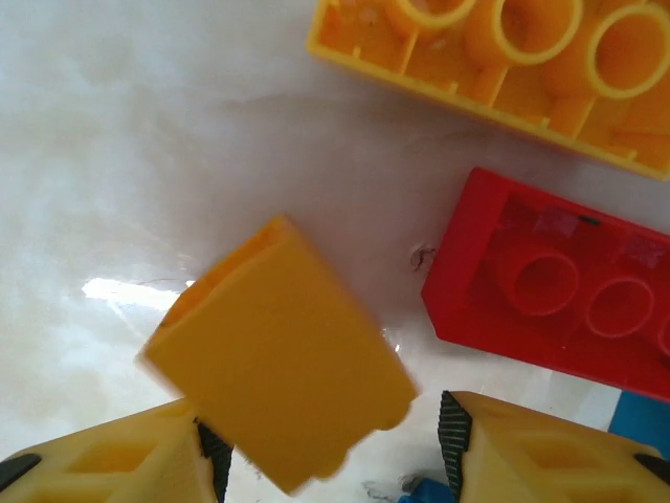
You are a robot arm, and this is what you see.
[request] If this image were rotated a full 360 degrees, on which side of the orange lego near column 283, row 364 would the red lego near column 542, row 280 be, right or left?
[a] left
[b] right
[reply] [b] right
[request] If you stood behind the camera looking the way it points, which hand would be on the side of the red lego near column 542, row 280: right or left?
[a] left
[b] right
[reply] [b] right
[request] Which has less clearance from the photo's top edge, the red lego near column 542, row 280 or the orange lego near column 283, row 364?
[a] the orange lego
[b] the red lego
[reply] [b] the red lego
